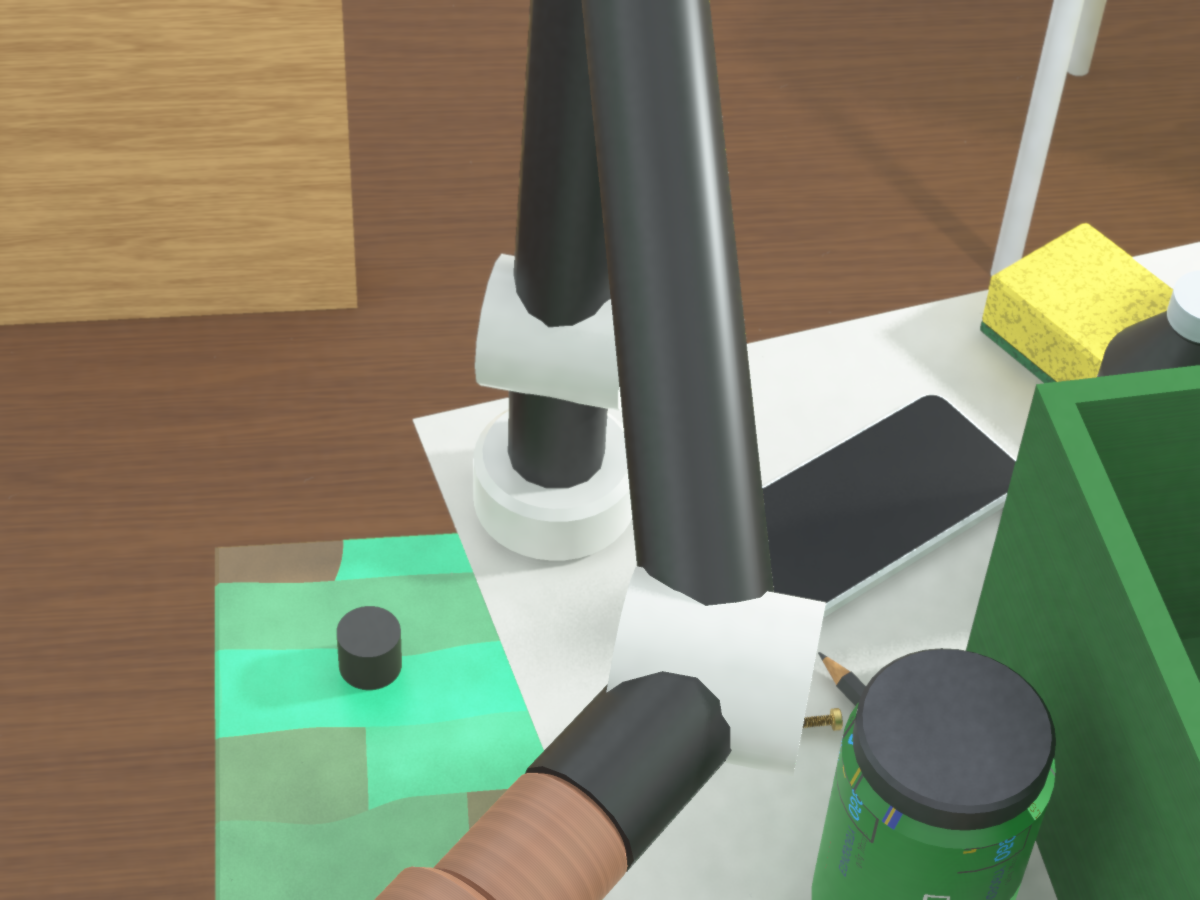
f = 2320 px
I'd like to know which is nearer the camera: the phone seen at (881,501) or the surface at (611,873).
surface at (611,873)
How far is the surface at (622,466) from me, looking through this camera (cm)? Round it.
103
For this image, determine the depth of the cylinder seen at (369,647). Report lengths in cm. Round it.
97
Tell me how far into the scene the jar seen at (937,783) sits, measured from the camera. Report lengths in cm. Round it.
82
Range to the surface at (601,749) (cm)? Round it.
69
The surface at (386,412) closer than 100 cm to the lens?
no
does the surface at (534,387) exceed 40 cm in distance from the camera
yes
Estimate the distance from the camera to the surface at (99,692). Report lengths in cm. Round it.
209
